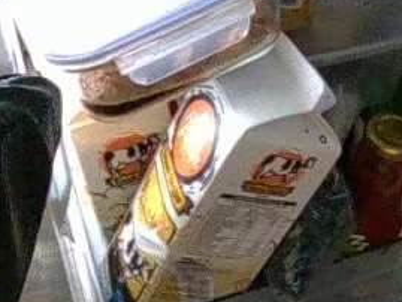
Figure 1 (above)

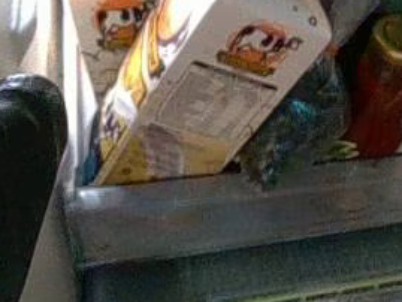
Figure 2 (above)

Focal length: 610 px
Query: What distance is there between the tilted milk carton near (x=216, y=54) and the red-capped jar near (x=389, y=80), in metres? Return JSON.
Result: {"result_m": 0.116}
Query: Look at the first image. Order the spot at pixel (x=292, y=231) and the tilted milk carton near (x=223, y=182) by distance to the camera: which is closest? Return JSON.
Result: {"result": "tilted milk carton near (x=223, y=182)"}
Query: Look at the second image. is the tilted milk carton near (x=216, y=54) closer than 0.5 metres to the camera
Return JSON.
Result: {"result": true}
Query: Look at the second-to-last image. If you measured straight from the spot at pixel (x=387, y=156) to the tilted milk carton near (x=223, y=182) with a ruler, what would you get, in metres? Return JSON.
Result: {"result_m": 0.123}
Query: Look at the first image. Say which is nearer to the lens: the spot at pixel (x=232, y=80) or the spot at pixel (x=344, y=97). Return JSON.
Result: {"result": "spot at pixel (x=232, y=80)"}
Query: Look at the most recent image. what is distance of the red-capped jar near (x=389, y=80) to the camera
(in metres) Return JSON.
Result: {"result_m": 0.358}
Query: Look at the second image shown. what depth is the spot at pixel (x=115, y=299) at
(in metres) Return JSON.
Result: {"result_m": 0.459}
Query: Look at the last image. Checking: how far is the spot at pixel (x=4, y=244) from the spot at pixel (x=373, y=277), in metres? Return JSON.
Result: {"result_m": 0.431}
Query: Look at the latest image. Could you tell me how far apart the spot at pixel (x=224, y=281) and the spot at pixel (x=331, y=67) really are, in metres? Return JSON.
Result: {"result_m": 0.189}
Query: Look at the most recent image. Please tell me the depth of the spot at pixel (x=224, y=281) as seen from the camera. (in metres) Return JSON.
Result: {"result_m": 0.467}
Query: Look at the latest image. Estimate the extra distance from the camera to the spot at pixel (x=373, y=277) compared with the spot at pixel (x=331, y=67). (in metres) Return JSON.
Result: {"result_m": 0.111}
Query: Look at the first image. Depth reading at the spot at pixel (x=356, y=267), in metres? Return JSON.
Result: {"result_m": 0.442}
